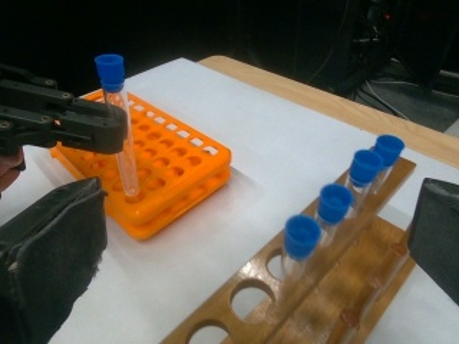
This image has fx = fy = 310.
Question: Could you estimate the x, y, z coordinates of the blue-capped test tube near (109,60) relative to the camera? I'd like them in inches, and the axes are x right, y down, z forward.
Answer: (-2.8, -2.7, 7.6)

